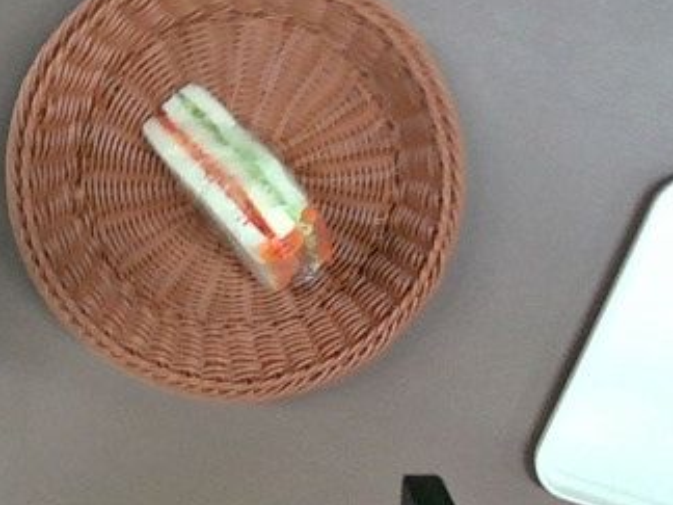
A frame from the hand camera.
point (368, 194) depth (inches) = 22.0
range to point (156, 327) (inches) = 21.9
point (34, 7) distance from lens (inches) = 20.4
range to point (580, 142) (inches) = 22.6
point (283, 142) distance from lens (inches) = 21.4
